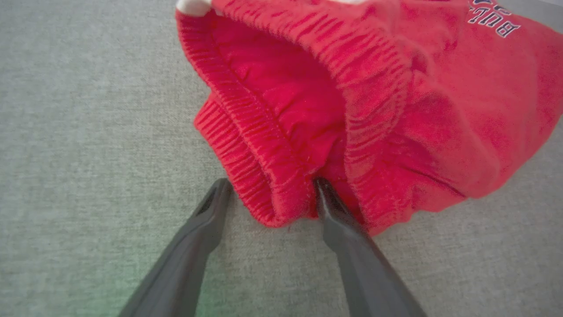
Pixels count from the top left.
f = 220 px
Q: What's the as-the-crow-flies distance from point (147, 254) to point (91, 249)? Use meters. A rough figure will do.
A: 0.02 meters
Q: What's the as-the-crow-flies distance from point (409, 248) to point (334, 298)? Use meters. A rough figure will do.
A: 0.04 meters
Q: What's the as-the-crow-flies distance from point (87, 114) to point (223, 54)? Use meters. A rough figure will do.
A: 0.07 meters
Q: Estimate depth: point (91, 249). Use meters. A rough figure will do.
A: 0.08 meters
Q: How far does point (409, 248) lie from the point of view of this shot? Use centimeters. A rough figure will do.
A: 9 centimeters
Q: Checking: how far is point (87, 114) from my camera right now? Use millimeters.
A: 101 millimeters
